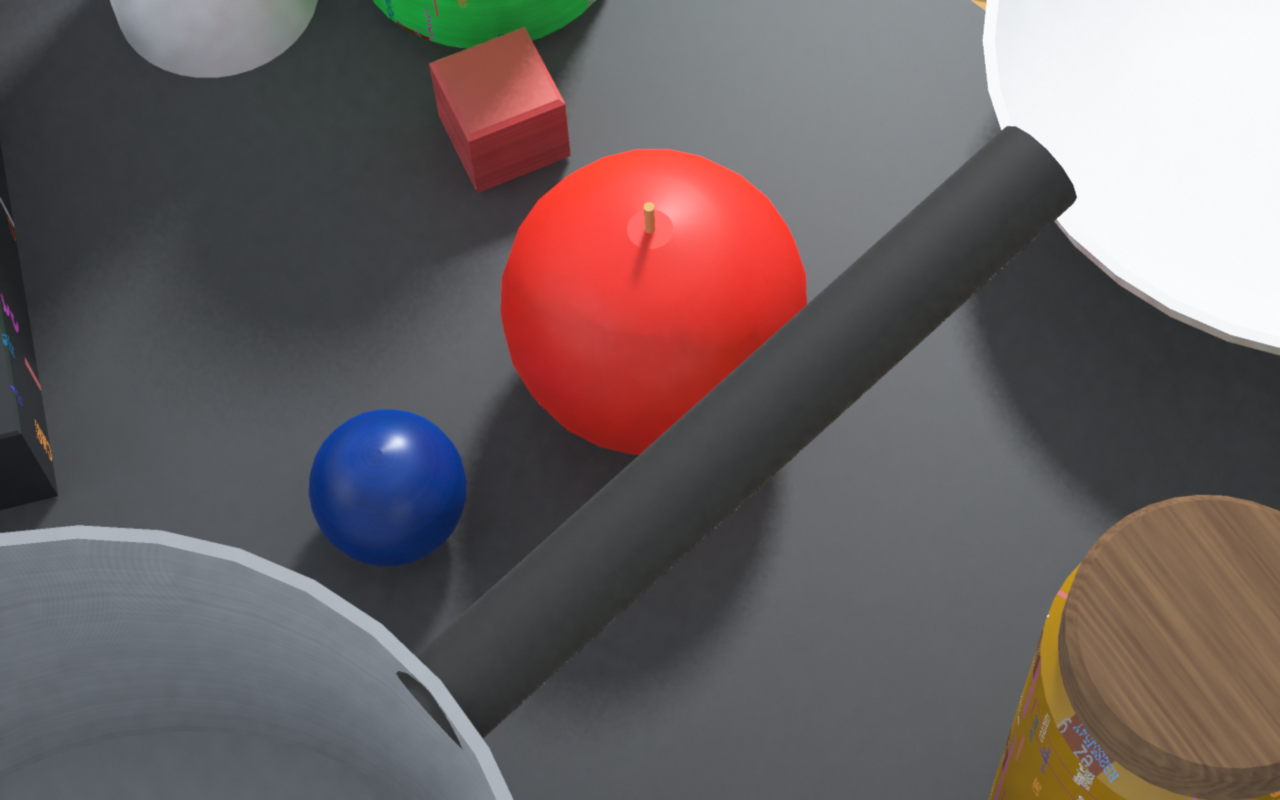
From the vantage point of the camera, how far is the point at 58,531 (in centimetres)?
49.4

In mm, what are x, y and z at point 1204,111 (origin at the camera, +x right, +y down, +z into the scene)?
(158, -81, 665)

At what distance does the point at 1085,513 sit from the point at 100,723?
0.254 m

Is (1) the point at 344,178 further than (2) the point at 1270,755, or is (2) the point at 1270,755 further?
(1) the point at 344,178

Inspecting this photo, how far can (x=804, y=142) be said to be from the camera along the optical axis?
669mm

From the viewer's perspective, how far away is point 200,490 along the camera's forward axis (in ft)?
2.051

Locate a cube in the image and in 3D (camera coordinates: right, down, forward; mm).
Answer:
(501, 109), at (-37, -79, 643)

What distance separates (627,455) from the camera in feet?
2.053

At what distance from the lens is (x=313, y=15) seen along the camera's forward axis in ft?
2.278

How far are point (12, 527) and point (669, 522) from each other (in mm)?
221

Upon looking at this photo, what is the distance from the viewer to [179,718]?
0.583m

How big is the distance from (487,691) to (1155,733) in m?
0.132

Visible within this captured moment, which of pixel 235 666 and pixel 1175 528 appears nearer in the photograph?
pixel 1175 528

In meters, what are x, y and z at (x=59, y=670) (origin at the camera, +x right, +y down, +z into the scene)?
(-0.134, 0.063, 0.550)

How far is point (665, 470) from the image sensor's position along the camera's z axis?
1.587 feet

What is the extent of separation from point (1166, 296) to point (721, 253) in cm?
11.3

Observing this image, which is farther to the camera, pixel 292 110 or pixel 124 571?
pixel 292 110

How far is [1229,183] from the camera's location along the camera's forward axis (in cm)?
65.4
